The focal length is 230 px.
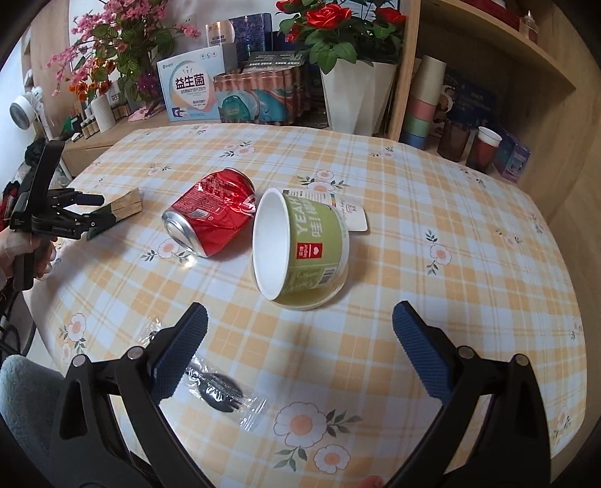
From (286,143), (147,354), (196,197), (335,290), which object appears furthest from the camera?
(286,143)

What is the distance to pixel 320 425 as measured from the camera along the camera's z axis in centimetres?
13.4

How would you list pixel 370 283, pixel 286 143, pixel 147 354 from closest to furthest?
pixel 147 354 → pixel 370 283 → pixel 286 143

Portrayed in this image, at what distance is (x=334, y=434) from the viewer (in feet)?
0.420

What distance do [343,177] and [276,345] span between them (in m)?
0.255

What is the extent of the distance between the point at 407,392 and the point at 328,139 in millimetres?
429

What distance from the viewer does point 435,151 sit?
0.484 m

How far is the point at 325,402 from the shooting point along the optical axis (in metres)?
0.147

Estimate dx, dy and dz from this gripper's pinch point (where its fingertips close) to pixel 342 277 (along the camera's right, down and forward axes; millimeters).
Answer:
(34, -5, 65)

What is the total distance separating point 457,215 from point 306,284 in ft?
0.884

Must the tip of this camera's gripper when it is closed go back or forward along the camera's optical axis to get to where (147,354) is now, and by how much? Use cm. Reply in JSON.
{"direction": "back", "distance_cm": 6.6}

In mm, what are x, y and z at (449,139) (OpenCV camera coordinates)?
(356, -242, 433)

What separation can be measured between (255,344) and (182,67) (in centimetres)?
74.7

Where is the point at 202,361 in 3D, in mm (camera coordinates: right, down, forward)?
(-84, 103, 164)

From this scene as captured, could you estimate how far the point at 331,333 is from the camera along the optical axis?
0.185 metres

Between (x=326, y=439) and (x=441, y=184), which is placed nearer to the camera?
(x=326, y=439)

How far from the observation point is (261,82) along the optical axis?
41.8 cm

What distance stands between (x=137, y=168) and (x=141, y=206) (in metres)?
0.159

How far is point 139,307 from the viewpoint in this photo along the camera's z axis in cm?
19.1

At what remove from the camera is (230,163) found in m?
0.361

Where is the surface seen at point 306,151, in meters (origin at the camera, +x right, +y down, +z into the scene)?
(0.009, -0.158, 0.387)

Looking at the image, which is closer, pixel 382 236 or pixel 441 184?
pixel 382 236

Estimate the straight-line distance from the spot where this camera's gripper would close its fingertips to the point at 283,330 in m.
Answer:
0.072

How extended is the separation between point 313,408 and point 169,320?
150 millimetres

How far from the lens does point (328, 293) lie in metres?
0.195

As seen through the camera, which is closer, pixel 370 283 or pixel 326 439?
pixel 326 439

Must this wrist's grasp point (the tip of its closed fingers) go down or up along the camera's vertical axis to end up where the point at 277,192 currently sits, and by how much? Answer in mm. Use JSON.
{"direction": "up", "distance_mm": 72}
